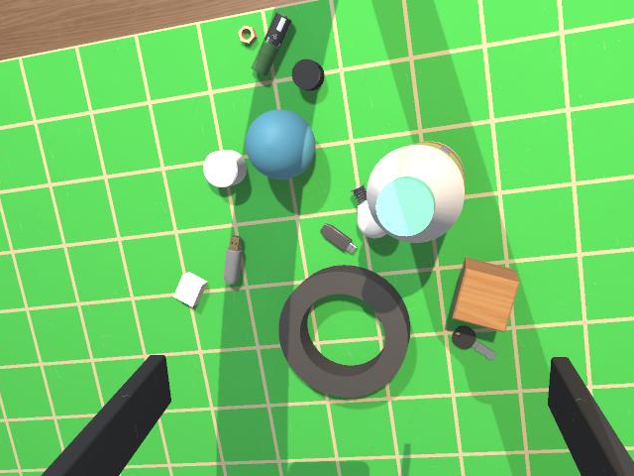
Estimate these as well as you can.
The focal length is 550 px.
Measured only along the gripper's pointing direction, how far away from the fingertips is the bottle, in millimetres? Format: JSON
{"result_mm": 156}

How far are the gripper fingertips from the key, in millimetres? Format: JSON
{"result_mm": 365}

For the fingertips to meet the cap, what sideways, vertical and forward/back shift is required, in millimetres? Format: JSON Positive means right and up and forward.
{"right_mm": -63, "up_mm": 78, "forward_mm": 349}

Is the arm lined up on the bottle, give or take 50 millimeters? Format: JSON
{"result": true}

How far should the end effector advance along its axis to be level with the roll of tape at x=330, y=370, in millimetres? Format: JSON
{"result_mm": 323}

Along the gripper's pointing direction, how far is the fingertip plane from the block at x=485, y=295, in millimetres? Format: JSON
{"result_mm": 288}

